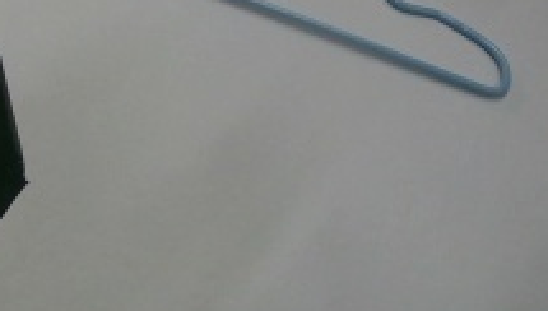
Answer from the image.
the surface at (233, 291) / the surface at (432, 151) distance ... 10.8 centimeters
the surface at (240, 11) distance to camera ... 28.0 centimeters
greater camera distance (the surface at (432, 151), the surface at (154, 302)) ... the surface at (432, 151)
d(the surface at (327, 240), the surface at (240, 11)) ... 12.6 centimeters
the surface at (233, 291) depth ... 21.4 centimeters
